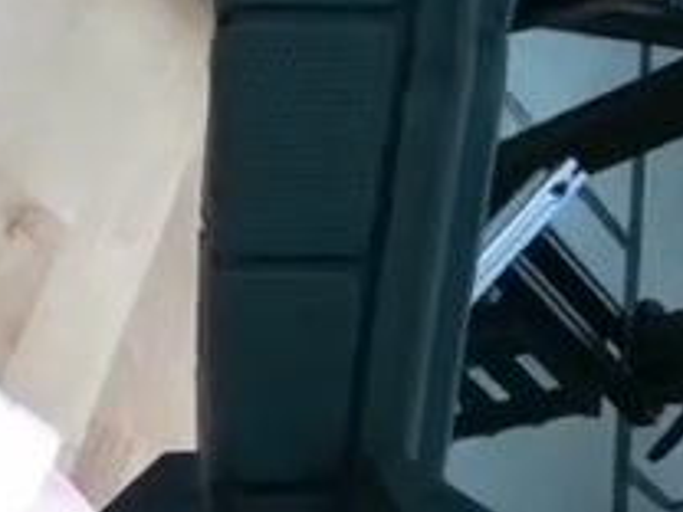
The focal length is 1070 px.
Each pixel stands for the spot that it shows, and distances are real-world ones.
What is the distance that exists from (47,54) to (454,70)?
0.446 m

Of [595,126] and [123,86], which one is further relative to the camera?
[595,126]

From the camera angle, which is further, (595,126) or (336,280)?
(595,126)

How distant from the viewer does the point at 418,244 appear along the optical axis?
10.1 centimetres

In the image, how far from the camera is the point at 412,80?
0.318 feet

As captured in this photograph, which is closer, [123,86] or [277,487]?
[277,487]

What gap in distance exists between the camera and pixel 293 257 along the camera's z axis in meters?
0.099

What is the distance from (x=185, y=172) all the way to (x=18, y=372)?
16.2 cm

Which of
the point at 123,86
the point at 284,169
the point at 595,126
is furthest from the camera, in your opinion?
the point at 595,126

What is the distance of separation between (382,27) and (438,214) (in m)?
0.018

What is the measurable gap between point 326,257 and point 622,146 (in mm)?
593

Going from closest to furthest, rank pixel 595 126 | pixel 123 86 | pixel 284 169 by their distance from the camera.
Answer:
pixel 284 169 < pixel 123 86 < pixel 595 126

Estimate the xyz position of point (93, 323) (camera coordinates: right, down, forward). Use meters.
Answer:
(-0.114, 0.031, 0.478)

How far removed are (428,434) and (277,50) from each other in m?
0.041

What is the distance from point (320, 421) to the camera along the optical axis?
0.105 m

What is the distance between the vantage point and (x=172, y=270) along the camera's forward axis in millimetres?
529

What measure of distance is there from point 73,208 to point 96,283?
0.037 m

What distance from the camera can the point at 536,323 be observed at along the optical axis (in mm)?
832

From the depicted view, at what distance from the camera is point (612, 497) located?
8.619 ft

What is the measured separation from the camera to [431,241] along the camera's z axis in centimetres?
10.2

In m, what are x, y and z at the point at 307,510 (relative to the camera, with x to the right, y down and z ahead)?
(-0.004, 0.026, 0.108)

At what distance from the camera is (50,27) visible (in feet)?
1.692

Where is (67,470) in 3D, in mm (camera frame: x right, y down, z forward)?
(-118, 92, 441)
